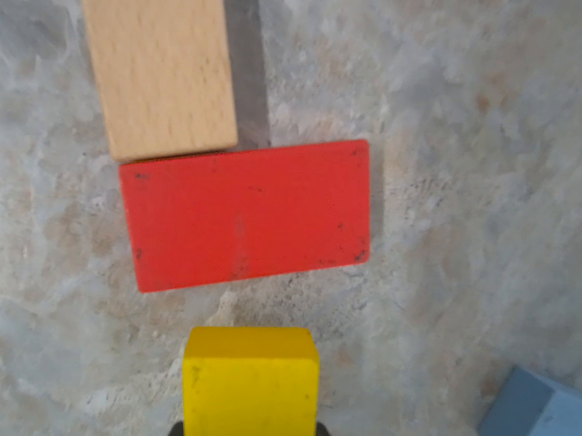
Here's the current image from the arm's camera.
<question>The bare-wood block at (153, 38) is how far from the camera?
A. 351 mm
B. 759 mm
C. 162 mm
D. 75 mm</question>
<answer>D.</answer>
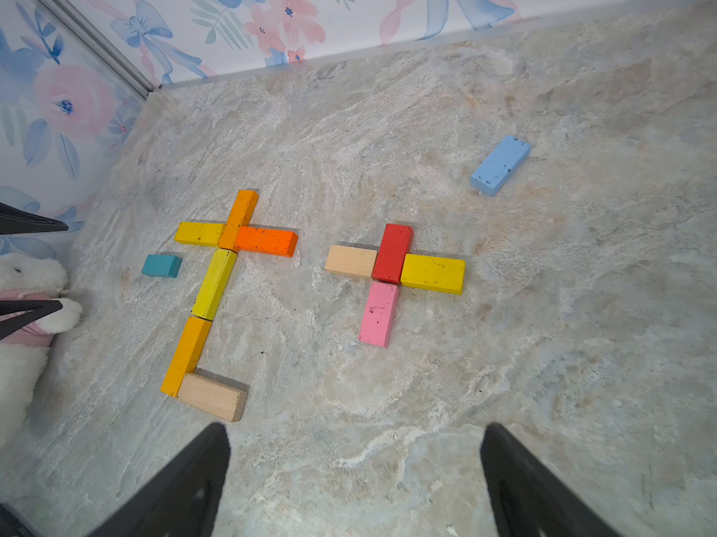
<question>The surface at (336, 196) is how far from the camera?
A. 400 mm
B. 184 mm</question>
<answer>A.</answer>
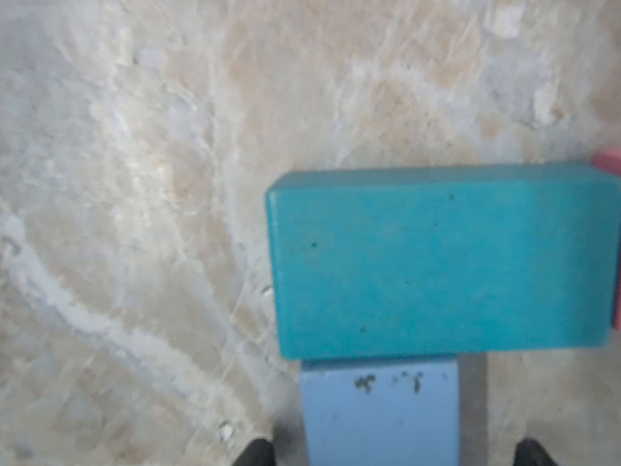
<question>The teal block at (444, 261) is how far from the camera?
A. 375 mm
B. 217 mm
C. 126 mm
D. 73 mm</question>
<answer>D.</answer>
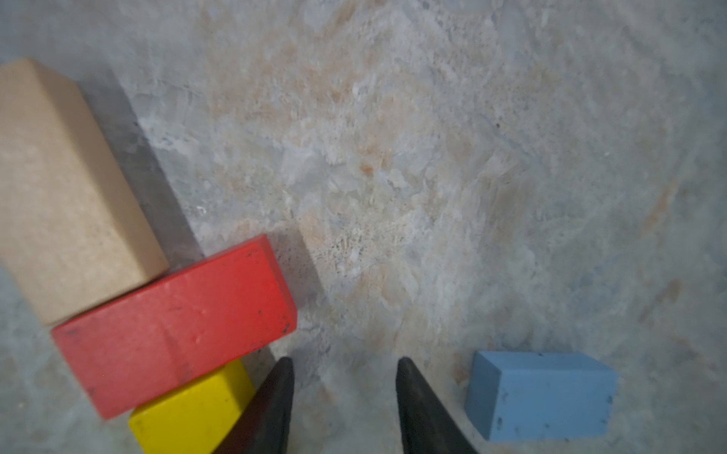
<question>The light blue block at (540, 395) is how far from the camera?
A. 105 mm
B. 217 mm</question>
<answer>A.</answer>
